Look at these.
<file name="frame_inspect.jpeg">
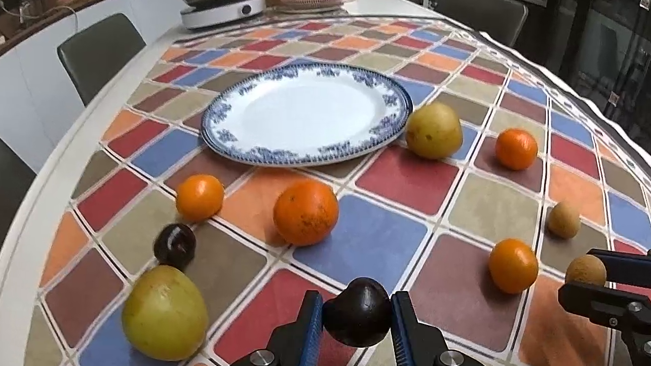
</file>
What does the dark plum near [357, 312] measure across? Roughly 1.1 inches
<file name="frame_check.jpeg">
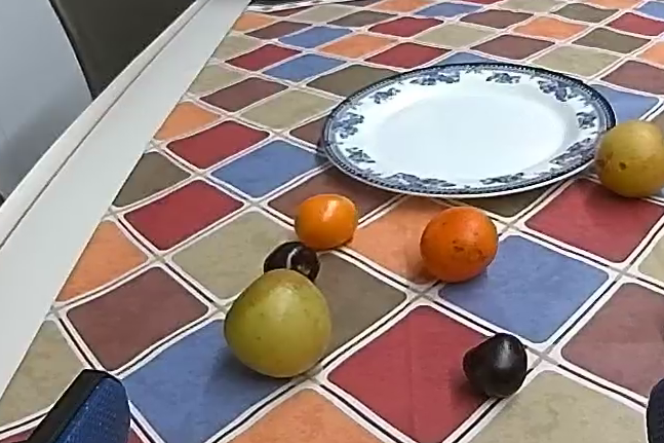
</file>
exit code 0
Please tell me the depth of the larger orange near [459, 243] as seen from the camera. Roughly 12.4 inches
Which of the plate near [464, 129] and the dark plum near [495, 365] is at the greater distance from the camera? The plate
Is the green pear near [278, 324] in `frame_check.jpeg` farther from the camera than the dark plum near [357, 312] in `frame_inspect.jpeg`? Yep
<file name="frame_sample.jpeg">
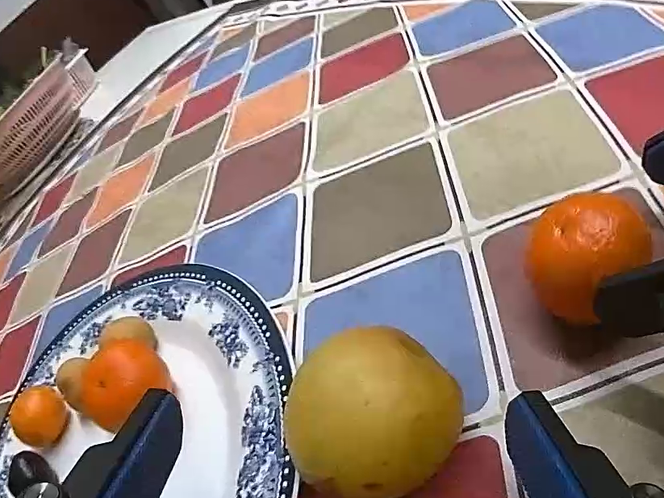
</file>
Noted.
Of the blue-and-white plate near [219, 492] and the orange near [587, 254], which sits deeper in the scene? The blue-and-white plate
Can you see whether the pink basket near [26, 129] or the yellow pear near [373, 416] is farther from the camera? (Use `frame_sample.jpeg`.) The pink basket
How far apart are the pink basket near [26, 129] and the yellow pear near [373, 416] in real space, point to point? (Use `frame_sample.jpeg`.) Roughly 26.1 inches
